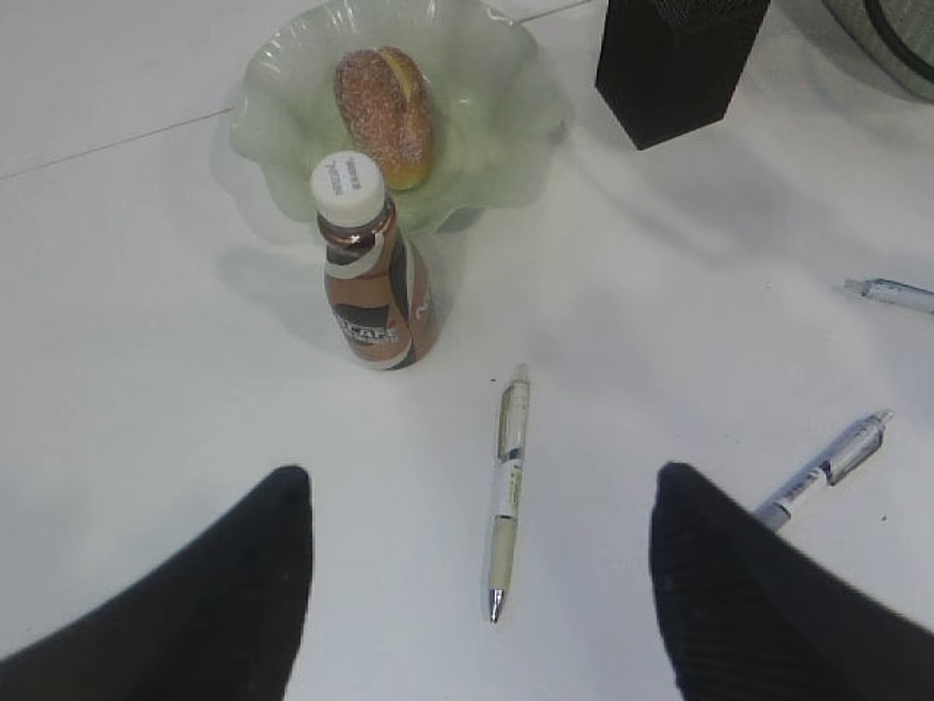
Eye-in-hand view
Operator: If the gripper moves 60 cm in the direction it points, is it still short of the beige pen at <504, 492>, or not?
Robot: No.
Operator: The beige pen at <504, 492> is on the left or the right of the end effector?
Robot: Right.
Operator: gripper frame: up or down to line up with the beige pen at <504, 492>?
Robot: Down.
